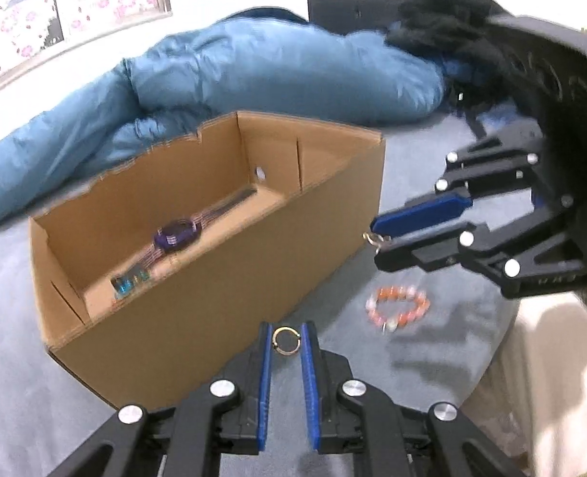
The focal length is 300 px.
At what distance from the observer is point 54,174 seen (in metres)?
0.493

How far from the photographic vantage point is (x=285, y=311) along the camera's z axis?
233 millimetres

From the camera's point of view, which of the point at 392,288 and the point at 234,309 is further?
the point at 392,288

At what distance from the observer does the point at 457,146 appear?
53.4 centimetres

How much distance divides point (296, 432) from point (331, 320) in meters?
0.097

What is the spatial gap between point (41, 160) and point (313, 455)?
709 mm

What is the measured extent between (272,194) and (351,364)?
0.267 meters

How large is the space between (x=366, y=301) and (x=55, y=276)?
27.9 cm

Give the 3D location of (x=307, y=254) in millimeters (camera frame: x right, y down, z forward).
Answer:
(11, 12, 222)

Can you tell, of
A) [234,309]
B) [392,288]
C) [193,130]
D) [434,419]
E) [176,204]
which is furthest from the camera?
[193,130]

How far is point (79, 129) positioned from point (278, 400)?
0.665 meters

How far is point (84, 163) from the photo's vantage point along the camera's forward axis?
55.6 centimetres

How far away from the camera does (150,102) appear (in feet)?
1.901

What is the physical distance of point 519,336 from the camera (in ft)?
0.753

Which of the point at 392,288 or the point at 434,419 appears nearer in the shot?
the point at 434,419

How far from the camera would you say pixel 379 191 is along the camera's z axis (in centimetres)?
28.1

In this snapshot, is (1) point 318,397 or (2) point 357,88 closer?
(1) point 318,397

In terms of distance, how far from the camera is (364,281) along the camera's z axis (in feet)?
0.865

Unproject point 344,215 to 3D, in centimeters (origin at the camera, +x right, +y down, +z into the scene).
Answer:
(4.2, -1.9, 24.1)

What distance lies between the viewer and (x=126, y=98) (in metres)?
0.562

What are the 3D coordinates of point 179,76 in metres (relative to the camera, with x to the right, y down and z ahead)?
(-0.221, -0.328, 0.493)

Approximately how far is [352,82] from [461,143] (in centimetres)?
27.2

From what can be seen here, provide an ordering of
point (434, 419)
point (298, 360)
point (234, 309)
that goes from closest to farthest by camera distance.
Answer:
point (434, 419), point (234, 309), point (298, 360)
